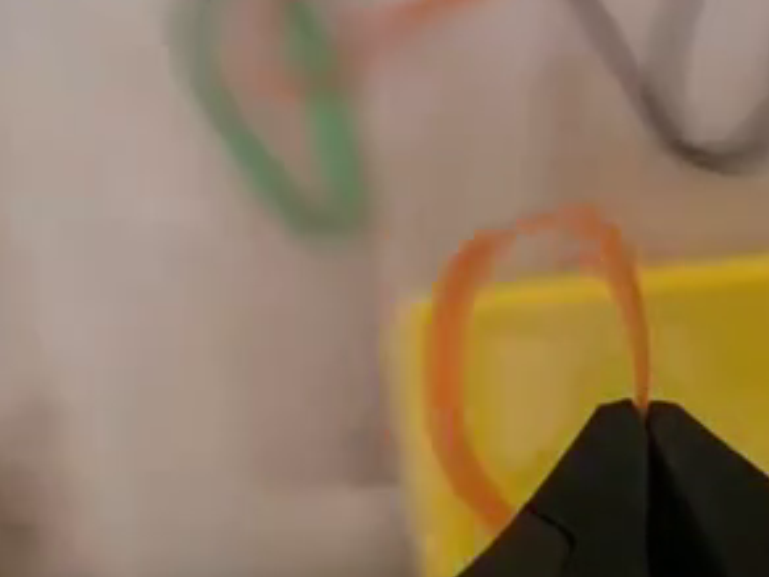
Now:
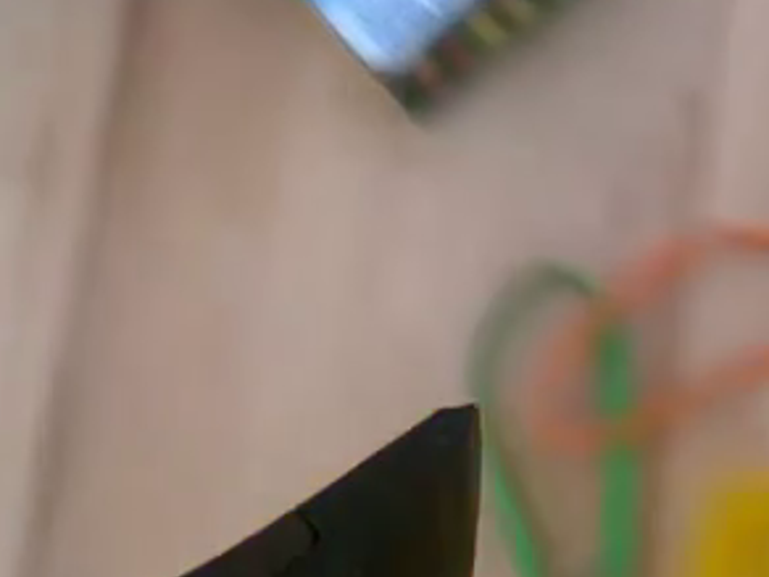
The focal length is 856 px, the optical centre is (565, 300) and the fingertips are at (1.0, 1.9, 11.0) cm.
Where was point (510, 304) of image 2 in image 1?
out of view
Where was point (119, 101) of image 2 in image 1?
out of view
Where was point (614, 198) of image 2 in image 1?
out of view
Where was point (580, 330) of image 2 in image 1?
[269, 0]
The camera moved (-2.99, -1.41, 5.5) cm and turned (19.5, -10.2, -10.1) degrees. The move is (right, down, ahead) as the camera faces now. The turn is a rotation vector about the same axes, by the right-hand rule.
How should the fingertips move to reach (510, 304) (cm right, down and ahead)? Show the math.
Same point in image 1: out of view, so can't triangulate
Depth by eye ≈ 18.8 cm
Right of the camera = (x - centre x) × depth / focal length = (510 - 565) × 18.8 / 856 = -1.2 cm
Down from the camera = (y - centre y) × depth / focal length = (304 - 300) × 18.8 / 856 = 0.1 cm
Offset = (right, down, depth) - fingertips = (-1.2, 0.1, 18.8) - (1.0, 1.9, 11.0) = (-2.2, -1.8, 7.8) cm
Is that point where the fingertips would close? no
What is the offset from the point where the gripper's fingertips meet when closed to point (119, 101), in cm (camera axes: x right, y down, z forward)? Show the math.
Same point in image 1: out of view, so can't triangulate
Depth by eye ≈ 19.6 cm
Right of the camera = (x - centre x) × depth / focal length = (119 - 565) × 19.6 / 856 = -10.2 cm
Down from the camera = (y - centre y) × depth / focal length = (101 - 300) × 19.6 / 856 = -4.6 cm
Offset = (right, down, depth) - fingertips = (-10.2, -4.6, 19.6) - (1.0, 1.9, 11.0) = (-11.2, -6.5, 8.6) cm
Is that point where the fingertips would close? no
